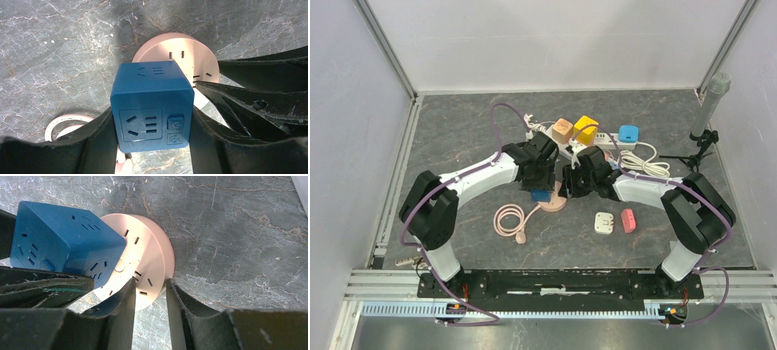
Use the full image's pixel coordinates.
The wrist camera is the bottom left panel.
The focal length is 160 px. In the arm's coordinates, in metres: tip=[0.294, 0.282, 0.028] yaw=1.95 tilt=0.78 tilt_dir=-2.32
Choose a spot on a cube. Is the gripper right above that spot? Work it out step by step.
Cube: at (65, 245)
Where the gripper would land: (151, 281)
Error right in the picture ~ -0.031 m
Error up in the picture ~ 0.038 m
Picture right, in the arm's axes = (cos(yaw), sin(yaw)) = (cos(1.95), sin(1.95)) = (-0.370, 0.929)
Picture up, in the arm's axes = (-sin(yaw), cos(yaw)) = (-0.929, -0.370)
Move = error right * picture right + error up * picture up = -0.031 * (-0.370, 0.929) + 0.038 * (-0.929, -0.370) = (-0.024, -0.043) m
New position = tip + move = (0.294, 0.282) + (-0.024, -0.043) = (0.270, 0.239) m
Distance to move = sqrt((-0.024)**2 + (-0.043)**2) = 0.049 m
Lined up (within 0.02 m)? 0.049 >= 0.02, so no
